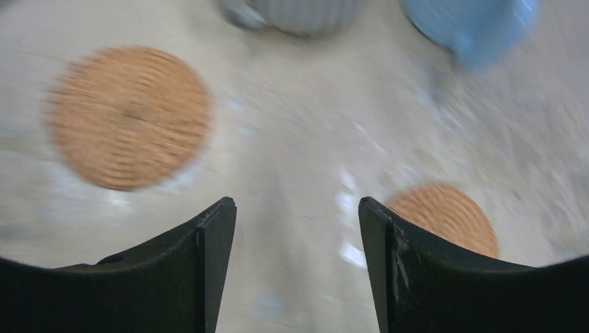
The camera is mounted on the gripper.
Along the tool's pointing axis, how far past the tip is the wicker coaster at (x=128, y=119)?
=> 3.2 inches.
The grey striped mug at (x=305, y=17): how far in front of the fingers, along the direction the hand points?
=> 5.1 inches.
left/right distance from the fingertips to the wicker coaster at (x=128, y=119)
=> Left 4.8 inches.
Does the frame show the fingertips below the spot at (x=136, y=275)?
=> No.
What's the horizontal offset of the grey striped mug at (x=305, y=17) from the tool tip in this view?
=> Right 0.2 inches.
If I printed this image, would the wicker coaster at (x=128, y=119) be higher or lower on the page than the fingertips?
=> Higher.
